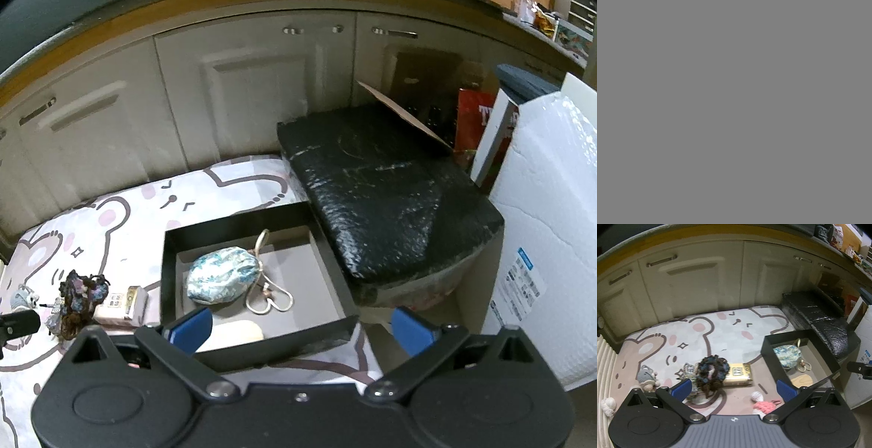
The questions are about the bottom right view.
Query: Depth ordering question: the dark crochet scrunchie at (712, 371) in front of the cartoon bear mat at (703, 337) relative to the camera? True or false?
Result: True.
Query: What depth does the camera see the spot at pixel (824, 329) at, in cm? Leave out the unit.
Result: 36.9
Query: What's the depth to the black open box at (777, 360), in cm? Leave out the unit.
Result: 29.8
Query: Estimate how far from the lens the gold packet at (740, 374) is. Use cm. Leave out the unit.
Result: 31.3
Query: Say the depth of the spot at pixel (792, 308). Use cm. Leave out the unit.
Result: 45.7
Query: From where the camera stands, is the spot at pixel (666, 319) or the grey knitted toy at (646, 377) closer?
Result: grey knitted toy at (646, 377)
